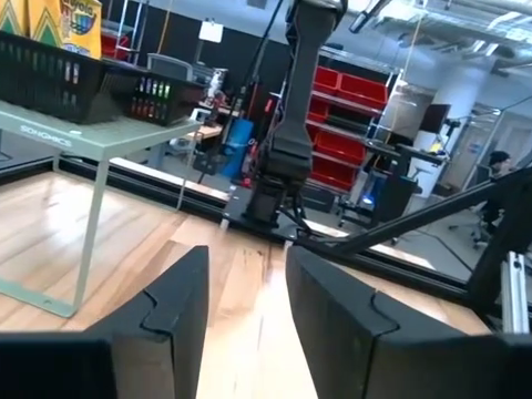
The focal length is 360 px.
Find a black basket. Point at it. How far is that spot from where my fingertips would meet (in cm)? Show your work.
Where the fingertips would meet: at (250, 265), depth: about 11.0 cm
Black basket: at (82, 89), depth: about 28.1 cm
Forward = object depth - fingertip depth = 28.1 - 11.0 = 17.1 cm
Right of the fingertips: about -11.6 cm
Down from the fingertips: about -10.8 cm
Total distance = sqrt(forward^2 + right^2 + down^2) = sqrt(17.1^2 + (-11.6)^2 + (-10.8)^2) = 23.3 cm
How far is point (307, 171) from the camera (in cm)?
55.2
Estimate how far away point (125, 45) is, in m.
3.718
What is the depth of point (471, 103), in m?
4.087
